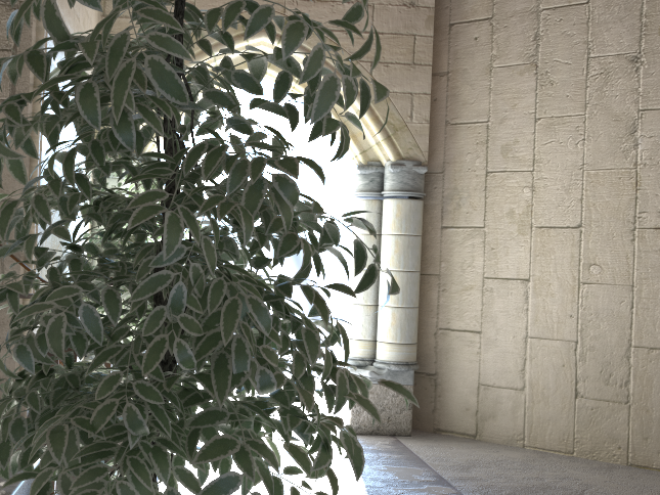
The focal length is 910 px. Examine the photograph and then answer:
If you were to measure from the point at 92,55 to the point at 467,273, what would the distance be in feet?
16.4

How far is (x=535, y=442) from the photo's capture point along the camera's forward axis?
5.63 m

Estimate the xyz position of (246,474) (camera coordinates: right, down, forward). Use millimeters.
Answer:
(-110, 297, 1178)

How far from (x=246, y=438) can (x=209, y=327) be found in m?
0.16

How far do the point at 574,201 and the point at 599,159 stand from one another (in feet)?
0.94

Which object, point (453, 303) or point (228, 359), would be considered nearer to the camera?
point (228, 359)

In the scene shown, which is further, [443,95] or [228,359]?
[443,95]

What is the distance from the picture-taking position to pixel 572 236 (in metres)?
5.56

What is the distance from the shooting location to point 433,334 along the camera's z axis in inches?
239

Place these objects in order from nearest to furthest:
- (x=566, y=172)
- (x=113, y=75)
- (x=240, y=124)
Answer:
(x=113, y=75), (x=240, y=124), (x=566, y=172)

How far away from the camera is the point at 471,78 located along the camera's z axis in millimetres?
6008

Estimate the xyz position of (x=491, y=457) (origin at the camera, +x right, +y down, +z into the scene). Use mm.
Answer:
(928, 1213, 5305)

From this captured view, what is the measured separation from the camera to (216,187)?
123cm

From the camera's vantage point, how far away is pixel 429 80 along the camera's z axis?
5.93 metres

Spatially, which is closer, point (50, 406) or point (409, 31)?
point (50, 406)

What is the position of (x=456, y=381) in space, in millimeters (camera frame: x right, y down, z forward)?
(818, 873, 5955)

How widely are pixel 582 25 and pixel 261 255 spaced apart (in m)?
4.43

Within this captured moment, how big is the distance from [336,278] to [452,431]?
2.11m

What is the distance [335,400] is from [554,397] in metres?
4.44

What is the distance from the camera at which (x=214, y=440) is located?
1.19m

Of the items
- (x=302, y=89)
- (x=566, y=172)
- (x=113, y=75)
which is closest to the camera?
(x=113, y=75)

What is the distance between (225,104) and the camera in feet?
4.89

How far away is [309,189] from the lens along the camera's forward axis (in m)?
7.69
